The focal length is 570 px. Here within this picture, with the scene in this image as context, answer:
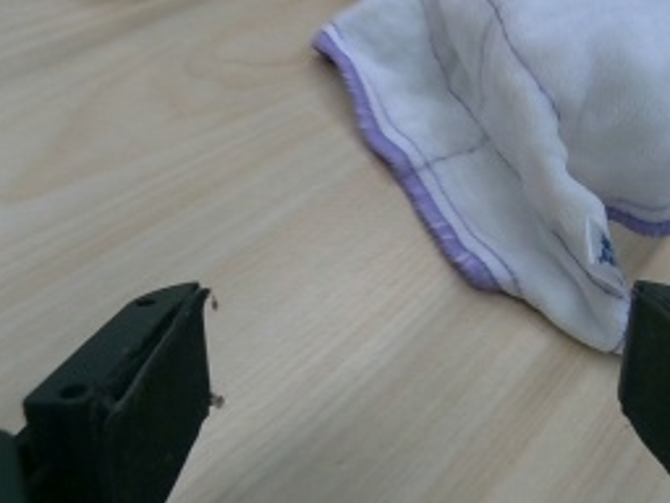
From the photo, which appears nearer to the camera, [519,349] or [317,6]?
[519,349]

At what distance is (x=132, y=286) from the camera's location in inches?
5.84

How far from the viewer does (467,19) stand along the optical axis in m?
0.186

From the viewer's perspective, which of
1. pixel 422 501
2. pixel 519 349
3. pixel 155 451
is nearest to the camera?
pixel 155 451

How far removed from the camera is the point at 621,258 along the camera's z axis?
0.180 meters

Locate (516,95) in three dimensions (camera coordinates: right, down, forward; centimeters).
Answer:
(5.6, -4.8, 17.1)

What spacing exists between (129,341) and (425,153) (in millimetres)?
139

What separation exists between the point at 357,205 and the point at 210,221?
4.4cm

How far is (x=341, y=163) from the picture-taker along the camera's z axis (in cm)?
18.6

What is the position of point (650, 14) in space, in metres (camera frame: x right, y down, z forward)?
(0.096, -0.072, 0.168)

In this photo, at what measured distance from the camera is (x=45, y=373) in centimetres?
13.2

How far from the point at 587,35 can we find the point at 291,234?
4.17 inches

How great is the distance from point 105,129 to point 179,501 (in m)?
0.114

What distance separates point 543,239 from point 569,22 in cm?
6.6

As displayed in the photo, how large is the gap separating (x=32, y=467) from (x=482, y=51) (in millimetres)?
169

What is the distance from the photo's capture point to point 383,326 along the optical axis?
0.152 metres

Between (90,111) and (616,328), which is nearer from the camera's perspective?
(616,328)

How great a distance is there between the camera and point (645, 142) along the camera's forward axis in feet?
0.544

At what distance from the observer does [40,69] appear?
0.627ft

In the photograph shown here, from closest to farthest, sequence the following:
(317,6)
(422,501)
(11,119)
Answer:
(422,501)
(11,119)
(317,6)

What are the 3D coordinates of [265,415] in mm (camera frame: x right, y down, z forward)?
(-16, 38, 133)

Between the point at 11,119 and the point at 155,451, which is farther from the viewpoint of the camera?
the point at 11,119

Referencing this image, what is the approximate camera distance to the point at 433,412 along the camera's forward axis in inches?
5.48
